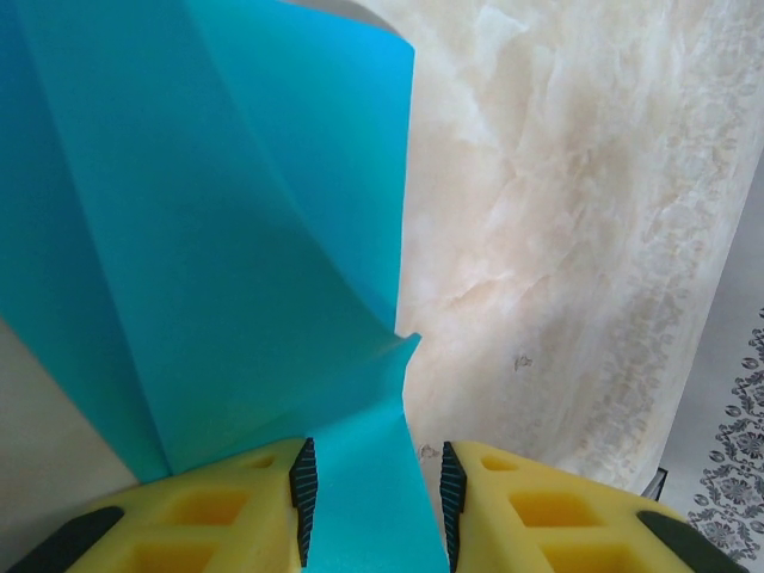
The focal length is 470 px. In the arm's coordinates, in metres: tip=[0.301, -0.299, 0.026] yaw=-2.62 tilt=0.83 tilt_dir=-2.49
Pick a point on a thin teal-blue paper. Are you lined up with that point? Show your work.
Thin teal-blue paper: pixel (213, 220)
Spot straight below the gripper: (344, 440)
Offset right in the image ≈ -0.023 m
Offset up in the image ≈ 0.050 m
Image right, in the arm's axes = (cos(yaw), sin(yaw)) = (cos(-2.62), sin(-2.62)) = (-0.867, -0.498)
Image up, in the arm's axes = (-sin(yaw), cos(yaw)) = (0.498, -0.867)
Move = offset right × image right + offset up × image up = -0.023 × (-0.867, -0.498) + 0.050 × (0.498, -0.867) = (0.045, -0.032) m
Goal = tip + move = (0.301, -0.299) + (0.045, -0.032) = (0.346, -0.331) m
Distance to move = √(0.045² + (-0.032)²) = 0.055 m
Lined up (within 0.02 m)? 0.055 ≥ 0.02, so no
